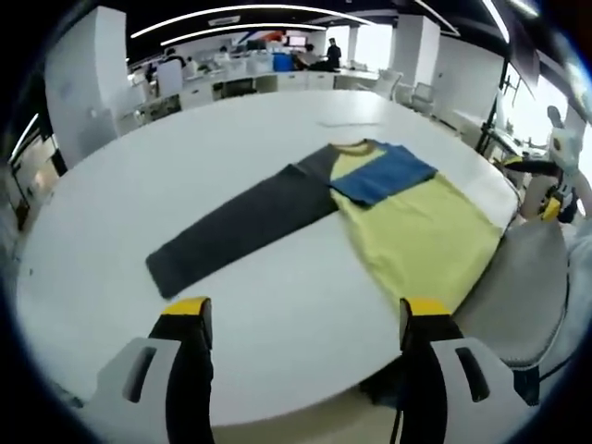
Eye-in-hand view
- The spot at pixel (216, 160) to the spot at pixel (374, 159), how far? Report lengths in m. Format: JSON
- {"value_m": 0.376}
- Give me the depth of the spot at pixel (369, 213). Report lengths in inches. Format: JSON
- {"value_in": 12.4}
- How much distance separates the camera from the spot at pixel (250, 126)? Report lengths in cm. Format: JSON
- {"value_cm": 56.6}
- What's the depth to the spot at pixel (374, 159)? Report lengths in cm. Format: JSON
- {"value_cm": 43.9}
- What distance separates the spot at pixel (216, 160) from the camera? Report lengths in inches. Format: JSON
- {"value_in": 16.5}
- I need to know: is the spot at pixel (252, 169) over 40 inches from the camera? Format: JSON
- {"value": false}
